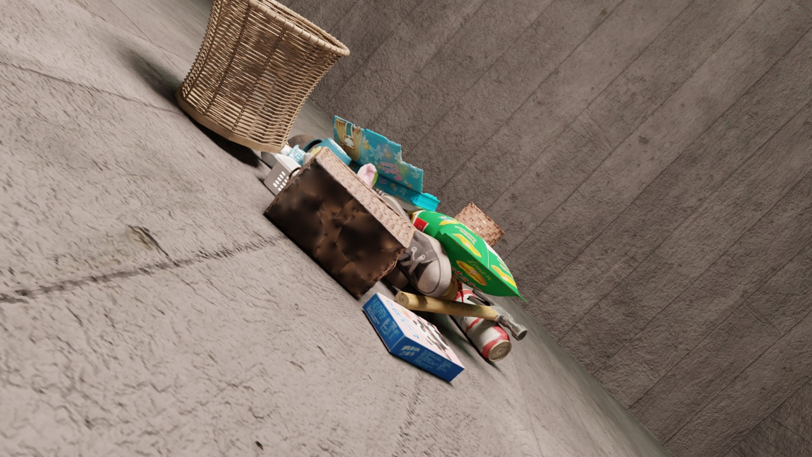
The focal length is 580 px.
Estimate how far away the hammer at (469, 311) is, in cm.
107.1
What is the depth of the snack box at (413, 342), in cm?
79.6
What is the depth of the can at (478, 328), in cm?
121.3
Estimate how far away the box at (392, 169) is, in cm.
116.0
